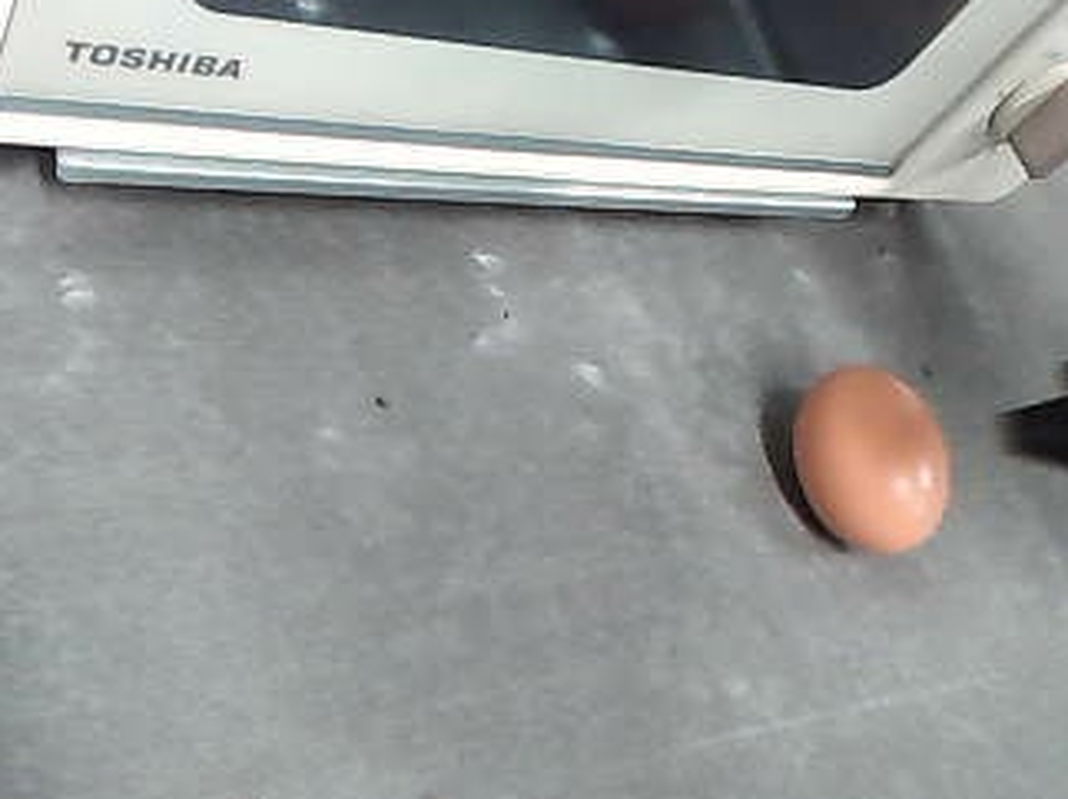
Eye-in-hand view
- I'm curious how wide the egg at (867, 442) is. Report lengths in inches.
= 1.8
